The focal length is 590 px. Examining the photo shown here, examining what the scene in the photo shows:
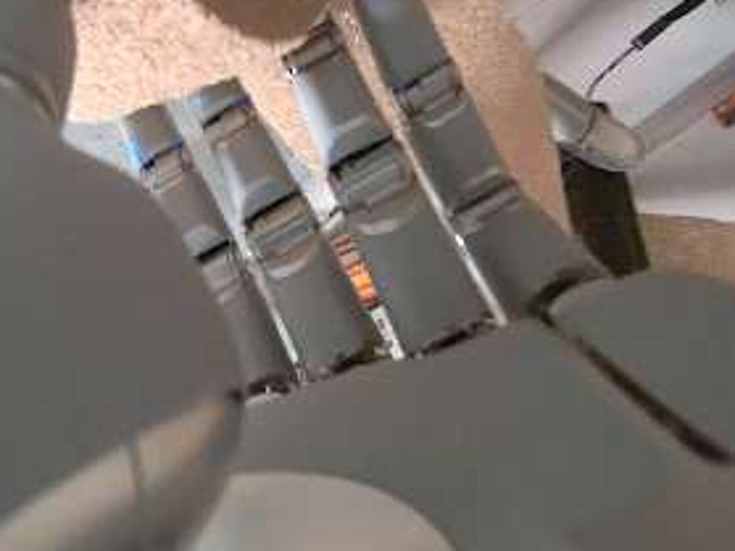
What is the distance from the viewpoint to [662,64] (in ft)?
2.47

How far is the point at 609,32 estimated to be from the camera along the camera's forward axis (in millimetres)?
796

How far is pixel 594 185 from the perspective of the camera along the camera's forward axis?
281mm

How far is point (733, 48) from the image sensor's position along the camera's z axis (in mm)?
715

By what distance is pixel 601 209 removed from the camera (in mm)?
278

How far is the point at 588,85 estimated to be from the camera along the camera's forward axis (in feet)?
2.62

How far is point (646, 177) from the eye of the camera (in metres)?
0.73

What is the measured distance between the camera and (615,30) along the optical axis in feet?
2.59
